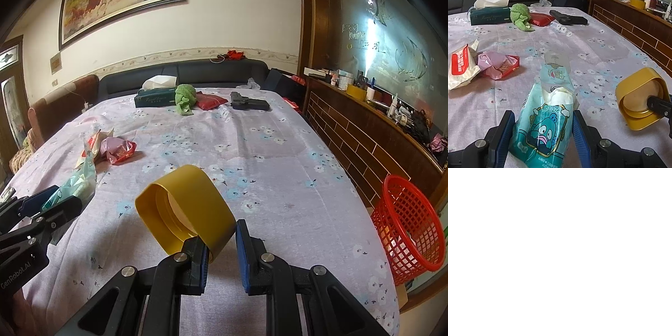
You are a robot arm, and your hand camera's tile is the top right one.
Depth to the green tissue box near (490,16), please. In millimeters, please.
Approximately 464 millimeters.
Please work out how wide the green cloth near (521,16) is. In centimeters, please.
Approximately 6.7 centimeters.
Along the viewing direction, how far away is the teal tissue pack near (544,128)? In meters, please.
Approximately 0.100 meters.
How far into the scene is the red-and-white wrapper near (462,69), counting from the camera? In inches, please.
Approximately 9.1 inches.
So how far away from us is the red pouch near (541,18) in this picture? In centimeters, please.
Approximately 50.6 centimeters.
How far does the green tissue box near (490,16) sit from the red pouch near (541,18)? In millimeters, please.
Approximately 180 millimeters.
